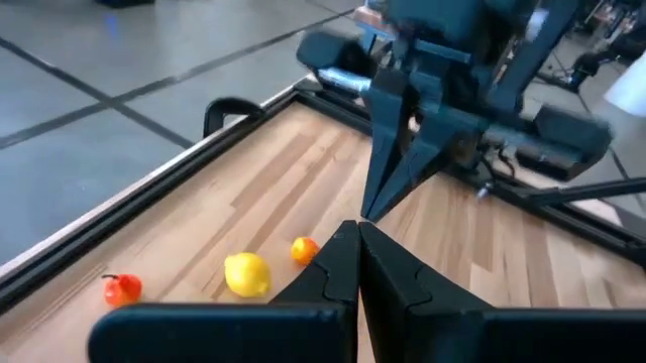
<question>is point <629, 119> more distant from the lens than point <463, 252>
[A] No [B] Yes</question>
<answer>[B]</answer>
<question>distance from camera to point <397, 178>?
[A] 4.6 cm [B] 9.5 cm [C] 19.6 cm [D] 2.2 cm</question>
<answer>[C]</answer>
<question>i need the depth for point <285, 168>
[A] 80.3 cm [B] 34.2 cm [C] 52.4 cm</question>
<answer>[C]</answer>
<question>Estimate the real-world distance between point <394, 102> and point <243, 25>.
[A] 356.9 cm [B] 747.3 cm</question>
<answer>[A]</answer>
